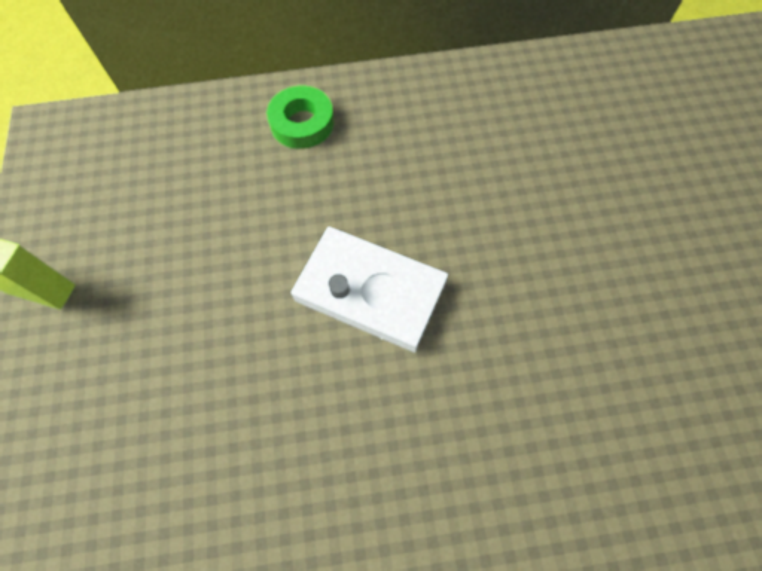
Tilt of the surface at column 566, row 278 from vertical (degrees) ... 90
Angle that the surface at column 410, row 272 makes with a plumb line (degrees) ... 90
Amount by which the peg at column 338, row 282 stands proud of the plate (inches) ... 0.6
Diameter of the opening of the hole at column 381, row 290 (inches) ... 1.4
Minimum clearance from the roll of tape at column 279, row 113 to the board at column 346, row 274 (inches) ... 4.0
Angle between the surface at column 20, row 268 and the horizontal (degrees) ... 90
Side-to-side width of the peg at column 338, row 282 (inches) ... 0.7
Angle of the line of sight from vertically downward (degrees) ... 23
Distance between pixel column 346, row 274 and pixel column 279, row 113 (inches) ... 7.3
